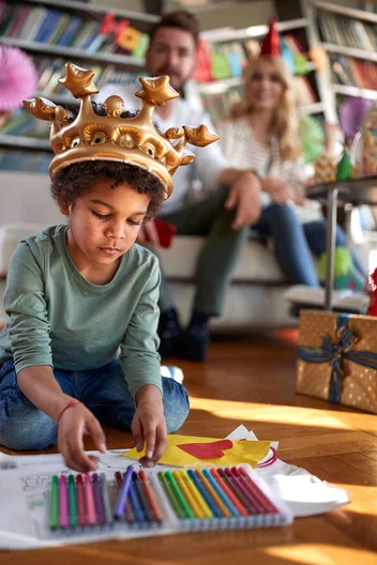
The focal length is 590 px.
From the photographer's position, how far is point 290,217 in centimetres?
213

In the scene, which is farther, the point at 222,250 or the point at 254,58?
the point at 254,58

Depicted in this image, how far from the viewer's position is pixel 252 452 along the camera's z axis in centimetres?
90

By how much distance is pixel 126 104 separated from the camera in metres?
2.05

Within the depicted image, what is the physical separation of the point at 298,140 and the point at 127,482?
6.54 ft

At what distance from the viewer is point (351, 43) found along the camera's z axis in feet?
11.9

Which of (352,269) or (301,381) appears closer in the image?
(301,381)

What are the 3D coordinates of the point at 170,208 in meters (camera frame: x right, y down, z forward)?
(-0.07, -0.28, 2.26)

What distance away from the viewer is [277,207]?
2.14m

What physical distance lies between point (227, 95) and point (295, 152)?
1.13 metres

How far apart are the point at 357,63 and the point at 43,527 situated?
142 inches

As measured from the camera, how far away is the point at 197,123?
2.32 metres

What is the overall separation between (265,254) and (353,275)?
0.38m

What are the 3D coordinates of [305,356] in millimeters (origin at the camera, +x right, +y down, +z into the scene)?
(288, 183, 1451)

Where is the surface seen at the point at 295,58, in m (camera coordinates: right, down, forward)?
(0.61, -1.28, 3.40)

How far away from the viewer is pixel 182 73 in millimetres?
2203

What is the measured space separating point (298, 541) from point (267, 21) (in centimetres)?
353

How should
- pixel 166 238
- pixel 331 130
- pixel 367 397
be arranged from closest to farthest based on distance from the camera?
pixel 367 397
pixel 166 238
pixel 331 130

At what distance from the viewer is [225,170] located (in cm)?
205

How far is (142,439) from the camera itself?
763 mm

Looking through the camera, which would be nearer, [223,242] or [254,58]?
[223,242]

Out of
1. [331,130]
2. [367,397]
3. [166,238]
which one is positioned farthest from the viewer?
[331,130]

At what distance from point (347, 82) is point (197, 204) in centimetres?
193
